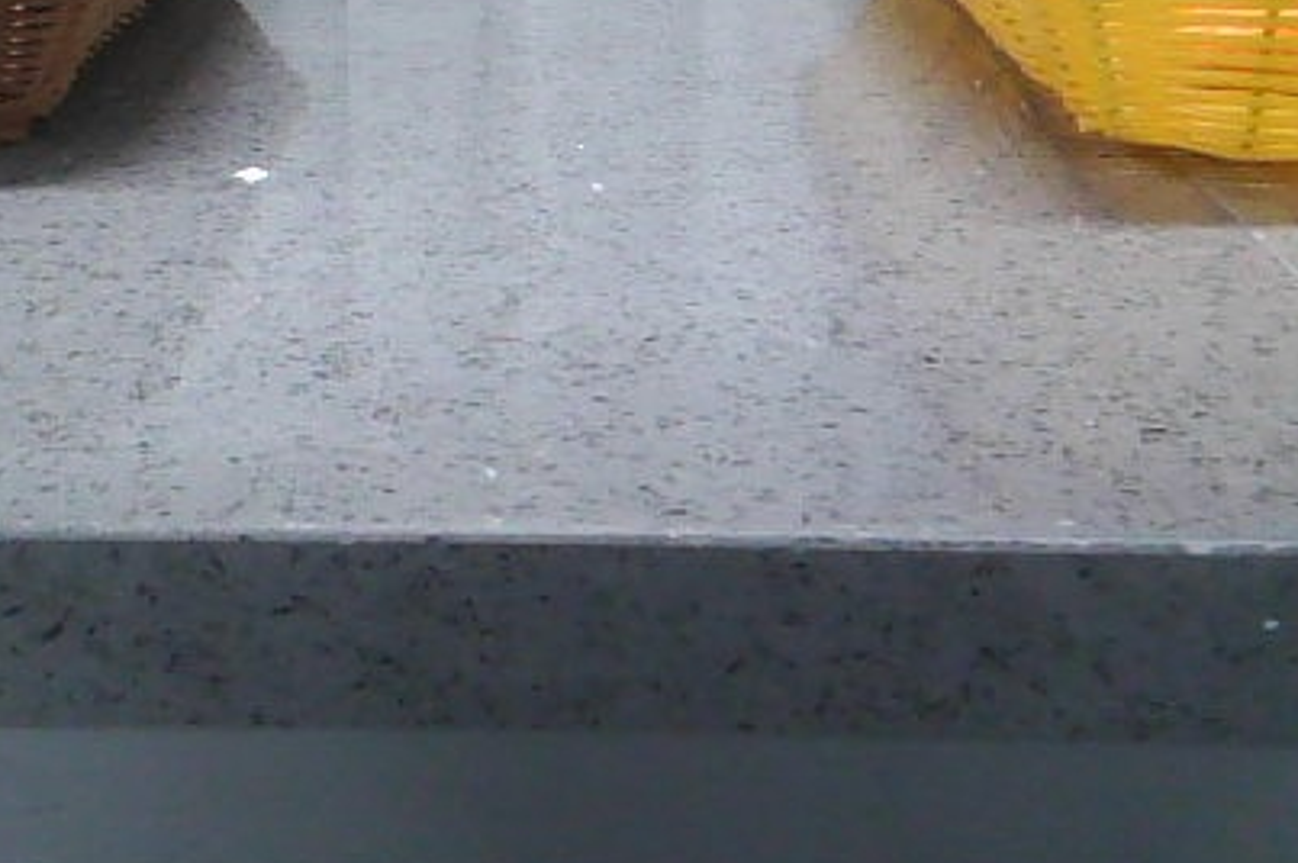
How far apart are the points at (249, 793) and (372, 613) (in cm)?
6.2
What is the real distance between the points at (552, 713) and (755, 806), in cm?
5.6
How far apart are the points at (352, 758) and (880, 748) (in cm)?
9.7
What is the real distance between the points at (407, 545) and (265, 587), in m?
0.024
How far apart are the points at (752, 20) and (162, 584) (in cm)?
66.7
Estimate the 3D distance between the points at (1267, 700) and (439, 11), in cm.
66.4
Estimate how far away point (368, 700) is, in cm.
26.3
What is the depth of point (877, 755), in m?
0.291
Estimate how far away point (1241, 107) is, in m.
0.362
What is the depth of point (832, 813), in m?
0.296
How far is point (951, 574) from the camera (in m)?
0.251
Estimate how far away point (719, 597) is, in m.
0.253
